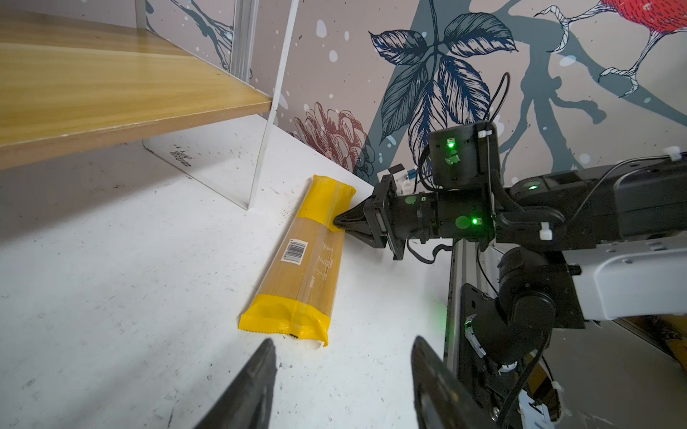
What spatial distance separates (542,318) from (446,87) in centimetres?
43.4

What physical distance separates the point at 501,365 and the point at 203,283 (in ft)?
1.201

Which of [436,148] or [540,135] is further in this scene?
[540,135]

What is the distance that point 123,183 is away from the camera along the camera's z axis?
323 millimetres

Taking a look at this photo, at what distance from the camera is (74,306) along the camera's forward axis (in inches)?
8.16

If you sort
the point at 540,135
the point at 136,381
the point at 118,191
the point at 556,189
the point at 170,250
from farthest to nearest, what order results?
the point at 540,135, the point at 118,191, the point at 170,250, the point at 556,189, the point at 136,381

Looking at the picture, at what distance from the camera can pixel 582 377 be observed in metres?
0.357

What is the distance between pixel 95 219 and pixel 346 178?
425 mm

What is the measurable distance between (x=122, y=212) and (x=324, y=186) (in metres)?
0.281

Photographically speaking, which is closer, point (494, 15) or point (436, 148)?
point (436, 148)

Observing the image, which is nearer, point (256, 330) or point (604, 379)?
point (256, 330)

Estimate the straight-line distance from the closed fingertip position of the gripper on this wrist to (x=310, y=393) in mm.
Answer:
171

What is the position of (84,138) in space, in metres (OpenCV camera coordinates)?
(-0.145, -0.037, 0.136)

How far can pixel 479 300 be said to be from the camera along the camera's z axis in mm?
391

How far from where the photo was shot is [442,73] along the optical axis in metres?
0.501

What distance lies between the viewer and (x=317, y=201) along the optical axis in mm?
409

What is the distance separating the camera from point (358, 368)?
0.839ft

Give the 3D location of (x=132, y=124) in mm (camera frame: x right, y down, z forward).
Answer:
(-136, -52, 157)

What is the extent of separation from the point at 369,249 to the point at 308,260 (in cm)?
13.4

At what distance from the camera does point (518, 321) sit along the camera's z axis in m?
0.254

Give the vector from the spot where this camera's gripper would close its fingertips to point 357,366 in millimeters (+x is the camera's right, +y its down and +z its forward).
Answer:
(18, 106, 164)

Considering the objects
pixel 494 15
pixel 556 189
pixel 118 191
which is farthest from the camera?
pixel 494 15

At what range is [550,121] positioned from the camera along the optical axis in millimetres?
459

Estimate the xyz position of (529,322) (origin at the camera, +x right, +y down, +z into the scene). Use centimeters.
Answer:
(19.3, 10.9, 24.9)

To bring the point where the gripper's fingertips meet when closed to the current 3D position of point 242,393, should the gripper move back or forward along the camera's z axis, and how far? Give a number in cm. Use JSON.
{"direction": "back", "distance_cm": 2.8}

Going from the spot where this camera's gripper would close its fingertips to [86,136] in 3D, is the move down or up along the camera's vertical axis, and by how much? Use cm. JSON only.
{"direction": "up", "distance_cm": 8.9}

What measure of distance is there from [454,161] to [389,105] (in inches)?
14.40
